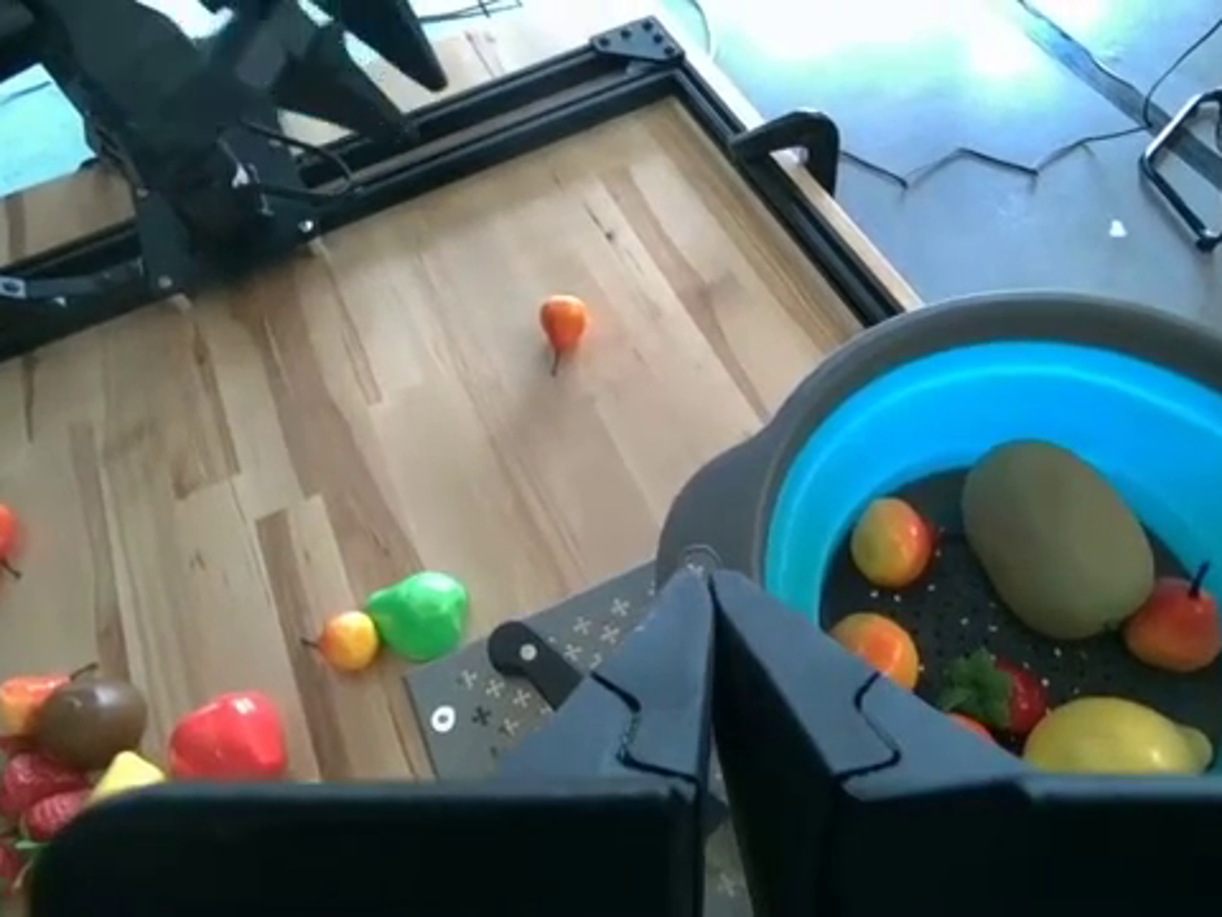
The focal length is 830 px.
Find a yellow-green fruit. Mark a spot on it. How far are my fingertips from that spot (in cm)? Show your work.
Where the fingertips would meet: at (720, 597), depth ≈ 10.9 cm
Yellow-green fruit: at (1101, 734), depth ≈ 24.6 cm
Forward = object depth - fingertip depth = 24.6 - 10.9 = 13.7 cm
Right of the fingertips ≈ 12.8 cm
Down from the fingertips ≈ 6.5 cm
Straight-line distance = √(forward² + right² + down²) = √(13.7² + 12.8² + 6.5²) = 19.8 cm
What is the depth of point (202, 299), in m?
0.607
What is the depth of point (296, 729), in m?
0.444
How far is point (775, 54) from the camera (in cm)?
204.3
